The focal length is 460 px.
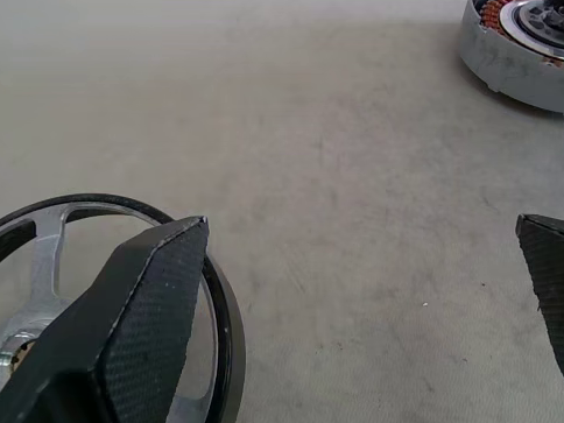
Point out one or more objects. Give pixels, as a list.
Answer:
- dark-rimmed spoked ring (32,298)

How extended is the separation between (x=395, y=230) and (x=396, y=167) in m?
0.02

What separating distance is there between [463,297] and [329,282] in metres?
0.03

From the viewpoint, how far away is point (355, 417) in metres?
0.10

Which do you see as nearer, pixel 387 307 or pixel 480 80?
pixel 387 307

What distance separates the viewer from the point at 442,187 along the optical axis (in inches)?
5.30

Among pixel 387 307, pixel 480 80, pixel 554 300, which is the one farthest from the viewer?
pixel 480 80

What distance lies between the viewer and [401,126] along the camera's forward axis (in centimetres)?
15.1

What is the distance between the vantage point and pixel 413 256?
0.12 meters

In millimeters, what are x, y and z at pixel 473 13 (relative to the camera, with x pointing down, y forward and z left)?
(-74, 161, -71)

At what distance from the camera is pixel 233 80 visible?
168 millimetres

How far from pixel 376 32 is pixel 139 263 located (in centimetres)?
15.6

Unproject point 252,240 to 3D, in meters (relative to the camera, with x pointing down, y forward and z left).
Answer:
(0.008, 0.125, 0.008)

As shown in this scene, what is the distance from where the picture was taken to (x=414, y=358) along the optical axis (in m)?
0.10

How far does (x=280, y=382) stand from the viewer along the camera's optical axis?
0.10 metres

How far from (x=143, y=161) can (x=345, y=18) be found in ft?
0.36

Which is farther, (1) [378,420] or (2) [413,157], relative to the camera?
(2) [413,157]

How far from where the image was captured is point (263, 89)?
165 mm
